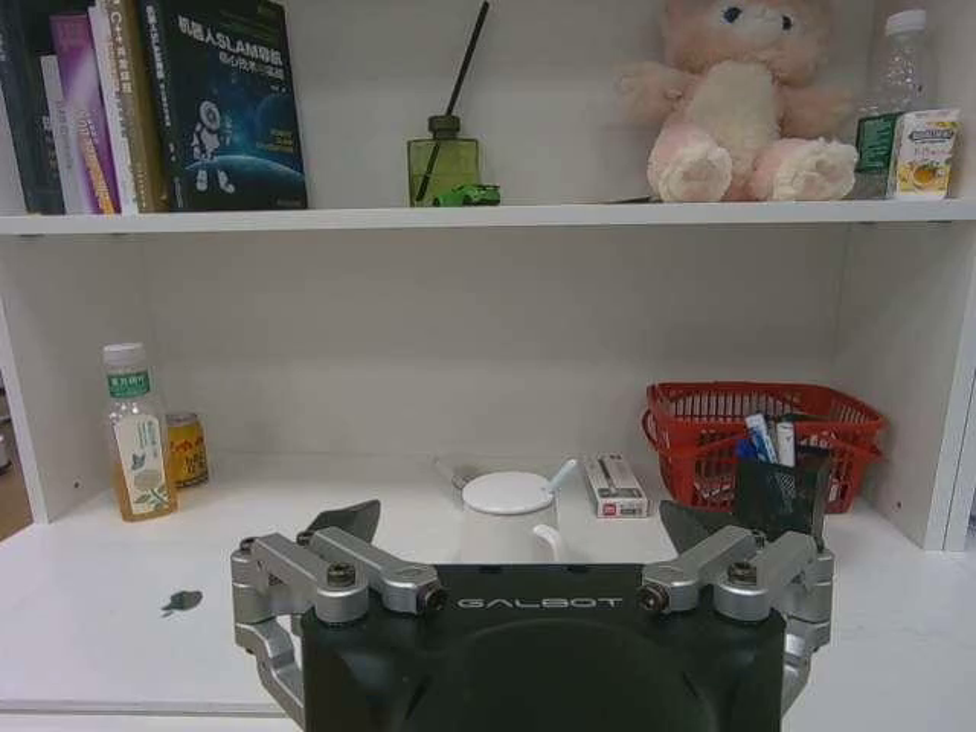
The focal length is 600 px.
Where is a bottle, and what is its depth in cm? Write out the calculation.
Location: (133, 433)
Edges: (125, 344), (150, 517)
Size in pixels = √((150 − 125)² + (517 − 344)²) = 175 px
Real size ≈ 20.5 cm
Depth = focal length × real size / size in pixels = 600 × 20.5 / 175 = 70.3 cm
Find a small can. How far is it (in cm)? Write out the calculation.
Location: (186, 450)
Edges: (182, 414), (190, 485)
Size in pixels = √((190 − 182)² + (485 − 414)²) = 71 px
Real size ≈ 9.3 cm
Depth = focal length × real size / size in pixels = 600 × 9.3 / 71 = 78.6 cm
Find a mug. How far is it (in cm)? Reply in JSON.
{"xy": [510, 520], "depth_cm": 50.6}
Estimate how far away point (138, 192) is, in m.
0.633
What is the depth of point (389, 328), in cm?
84.9
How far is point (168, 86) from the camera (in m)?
0.614
